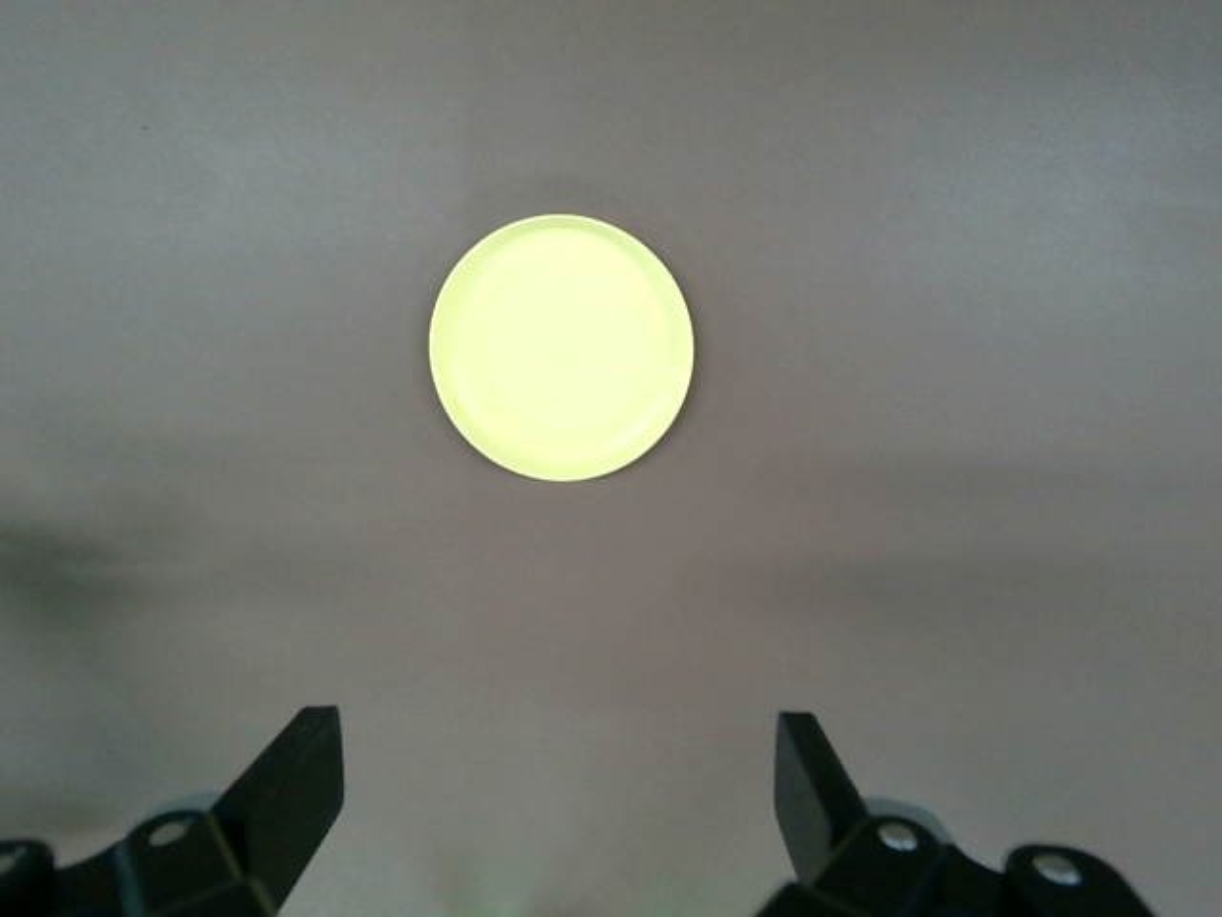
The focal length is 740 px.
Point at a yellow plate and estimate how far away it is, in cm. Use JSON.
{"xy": [562, 348], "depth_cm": 52.3}
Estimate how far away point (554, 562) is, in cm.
56.5
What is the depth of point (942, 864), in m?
0.100
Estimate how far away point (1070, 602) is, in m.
0.565
